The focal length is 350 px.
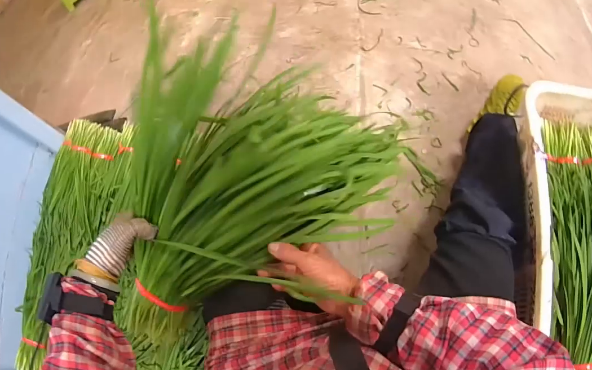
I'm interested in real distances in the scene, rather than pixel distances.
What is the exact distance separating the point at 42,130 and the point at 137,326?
817 mm

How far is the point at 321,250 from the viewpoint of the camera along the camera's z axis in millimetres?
411

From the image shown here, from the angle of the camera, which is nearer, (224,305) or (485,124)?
(224,305)

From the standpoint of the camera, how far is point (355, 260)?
2.785ft

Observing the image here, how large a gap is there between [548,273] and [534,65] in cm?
89.1

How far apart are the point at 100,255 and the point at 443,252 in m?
0.516

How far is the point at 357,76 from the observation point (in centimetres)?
105.9

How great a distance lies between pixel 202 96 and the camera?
1.395 feet

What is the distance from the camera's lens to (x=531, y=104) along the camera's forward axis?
0.529 metres

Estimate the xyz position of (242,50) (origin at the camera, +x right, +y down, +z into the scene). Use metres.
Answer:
(-0.202, -0.509, 1.228)

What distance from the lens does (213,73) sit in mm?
429

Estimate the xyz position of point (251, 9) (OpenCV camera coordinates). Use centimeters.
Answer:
(-18.6, -73.7, 131.4)

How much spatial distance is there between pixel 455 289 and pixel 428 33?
3.082 feet

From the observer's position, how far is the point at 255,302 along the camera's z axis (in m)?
0.447

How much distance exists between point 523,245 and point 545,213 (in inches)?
4.16

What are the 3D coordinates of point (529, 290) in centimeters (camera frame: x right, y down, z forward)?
(42.0, 18.4, 49.6)

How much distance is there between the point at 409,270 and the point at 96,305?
703 millimetres

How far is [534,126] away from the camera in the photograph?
515mm

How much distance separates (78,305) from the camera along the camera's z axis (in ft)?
1.079
